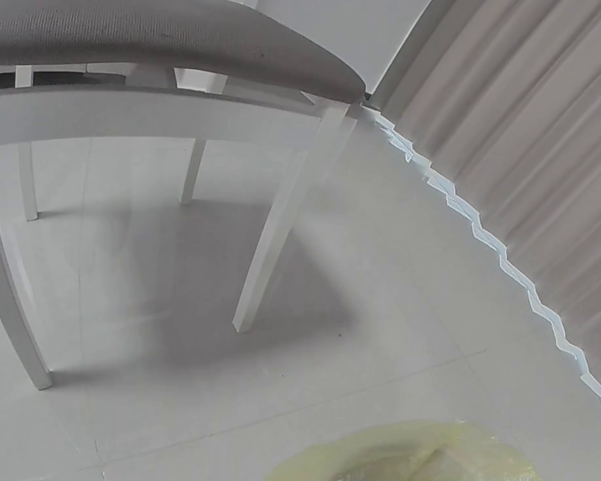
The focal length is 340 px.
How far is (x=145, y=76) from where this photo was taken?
260mm

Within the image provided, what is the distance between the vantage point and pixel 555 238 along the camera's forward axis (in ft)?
3.825

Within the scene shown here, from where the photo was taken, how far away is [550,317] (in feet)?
3.739

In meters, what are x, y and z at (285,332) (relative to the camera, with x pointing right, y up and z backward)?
(-0.032, -0.171, -0.634)

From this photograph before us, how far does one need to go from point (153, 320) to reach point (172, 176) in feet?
1.485

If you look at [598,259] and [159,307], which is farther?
[598,259]

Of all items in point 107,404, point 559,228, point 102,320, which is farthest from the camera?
point 559,228

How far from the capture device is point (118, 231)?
0.695 meters

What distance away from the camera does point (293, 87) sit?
30.9cm

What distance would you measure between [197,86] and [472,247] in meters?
1.311

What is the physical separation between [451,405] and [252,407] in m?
0.434

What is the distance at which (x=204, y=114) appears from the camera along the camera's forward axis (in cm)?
31.3

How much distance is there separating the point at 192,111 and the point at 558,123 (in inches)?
60.78

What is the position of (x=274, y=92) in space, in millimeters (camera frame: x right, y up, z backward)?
(-30, 145, -338)

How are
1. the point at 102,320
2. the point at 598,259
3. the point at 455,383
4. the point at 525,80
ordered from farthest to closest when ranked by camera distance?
the point at 525,80 > the point at 598,259 > the point at 455,383 > the point at 102,320

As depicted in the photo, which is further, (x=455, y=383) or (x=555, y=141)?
(x=555, y=141)

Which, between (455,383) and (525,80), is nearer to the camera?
(455,383)

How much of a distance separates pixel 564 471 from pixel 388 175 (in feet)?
4.319

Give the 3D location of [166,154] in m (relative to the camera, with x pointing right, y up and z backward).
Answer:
(-0.373, 0.245, -0.967)

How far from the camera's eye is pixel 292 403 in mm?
523

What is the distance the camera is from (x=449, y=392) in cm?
64.7

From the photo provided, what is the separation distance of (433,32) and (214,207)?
177.1 cm

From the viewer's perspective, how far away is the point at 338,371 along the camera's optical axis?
603 millimetres
